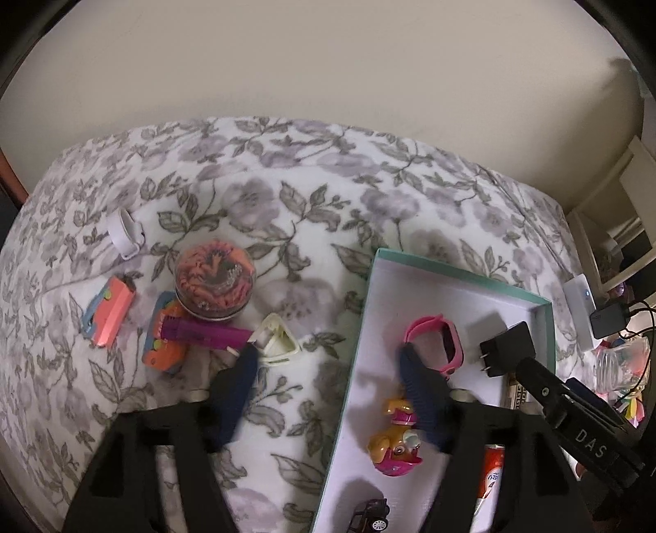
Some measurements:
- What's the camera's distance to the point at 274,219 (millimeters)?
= 249
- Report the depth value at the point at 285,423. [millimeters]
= 175
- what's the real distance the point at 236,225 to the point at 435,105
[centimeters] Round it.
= 34
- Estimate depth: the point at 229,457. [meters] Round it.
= 0.16
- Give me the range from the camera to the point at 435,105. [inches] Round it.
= 11
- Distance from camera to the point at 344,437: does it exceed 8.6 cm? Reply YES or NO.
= YES
